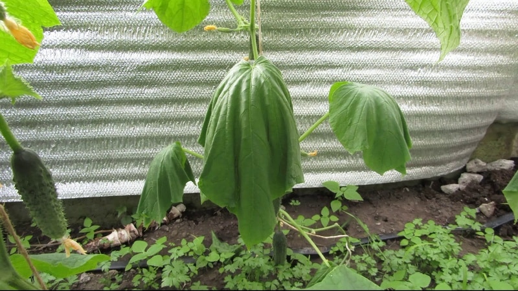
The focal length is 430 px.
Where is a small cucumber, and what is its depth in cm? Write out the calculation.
Position in the image: (38, 193)
Edges: (19, 150), (59, 238)
Size in the image = sqrt((59 - 19)^2 + (238 - 150)^2) = 97 px
Physical size ≈ 9.5 cm
Depth = focal length * physical size / size in the image = 430 * 9.5 / 97 = 42.1 cm
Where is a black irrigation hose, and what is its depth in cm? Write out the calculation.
Position in the image: (326, 251)
Edges: (93, 270), (511, 218)
Size in the image = sqrt((511 - 93)^2 + (270 - 218)^2) = 421 px
Physical size ≈ 75.7 cm
Depth = focal length * physical size / size in the image = 430 * 75.7 / 421 = 77.3 cm
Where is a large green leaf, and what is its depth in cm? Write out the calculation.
Position in the image: (250, 147)
Edges: (248, 245), (251, 61)
Size in the image = sqrt((251 - 248)^2 + (245 - 61)^2) = 184 px
Physical size ≈ 20.9 cm
Depth = focal length * physical size / size in the image = 430 * 20.9 / 184 = 48.8 cm
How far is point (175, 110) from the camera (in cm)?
79.5
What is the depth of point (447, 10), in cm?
49.3
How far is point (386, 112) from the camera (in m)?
0.54
